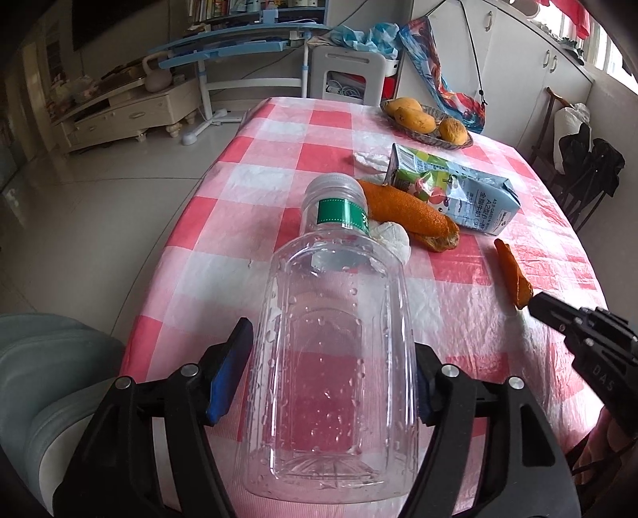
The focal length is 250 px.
Can you estimate how far point x=469, y=217 is from point x=135, y=201? (Unit: centimetres) Roughly is fine.
Approx. 114 cm
Give me the depth of point x=135, y=201. (Unit: centimetres) Roughly is fine.
Approx. 82 cm
closest to cam between point x=316, y=192 and point x=404, y=394?
Point x=404, y=394
Camera distance of point x=301, y=296? (Unit: centimetres) Roughly is fine.
Approx. 9 cm
How much is the distance from point x=486, y=213 to point x=487, y=148? (Unit: centimetres) Roughly is fine.
Approx. 26 cm
Depth to point x=469, y=217, please. (Unit: centimetres) Roughly is fine.
Approx. 18 cm
How much more distant from the viewpoint is point x=487, y=148 than point x=486, y=213? (Unit: centimetres) Roughly is fine.
Approx. 15 cm
